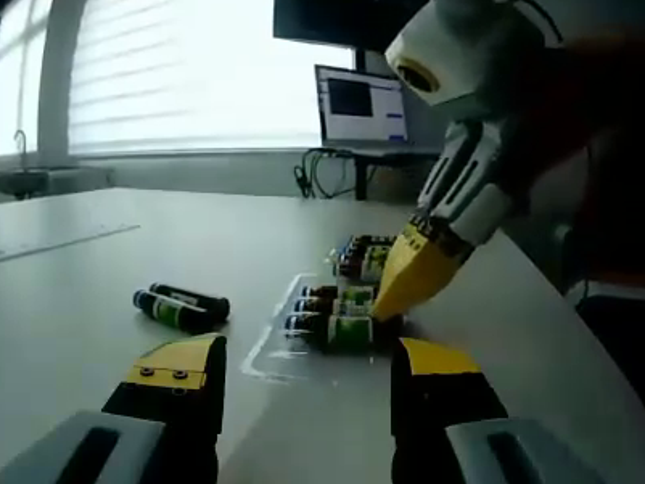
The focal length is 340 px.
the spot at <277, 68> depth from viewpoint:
54in
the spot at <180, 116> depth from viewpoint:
61in
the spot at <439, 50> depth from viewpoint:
5in
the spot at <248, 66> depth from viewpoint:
55in
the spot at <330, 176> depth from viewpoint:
49in
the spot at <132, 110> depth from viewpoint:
64in
